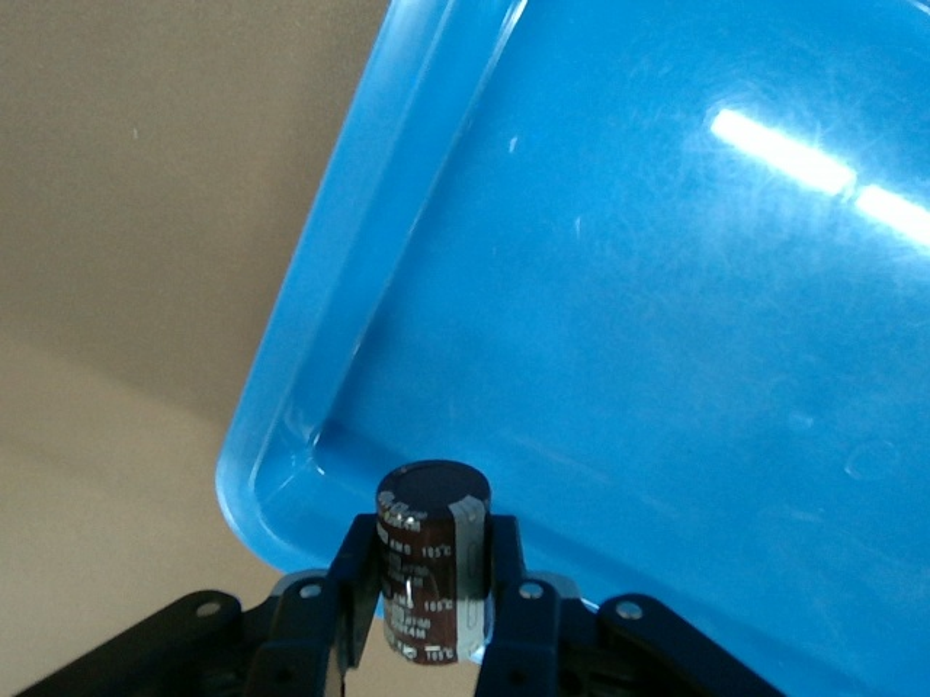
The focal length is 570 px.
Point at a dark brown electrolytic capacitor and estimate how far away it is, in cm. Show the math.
Pixel: (432, 559)
Opposite edges: (433, 461), (433, 664)
Apparent size = 664 - 461 = 203 px
Real size ~ 5.2 cm
Distance from the camera = focal length * real size / apparent size = 570 * 5.2 / 203 = 14.6 cm
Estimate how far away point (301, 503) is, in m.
0.20
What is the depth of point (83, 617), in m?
0.27
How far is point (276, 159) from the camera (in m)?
0.17
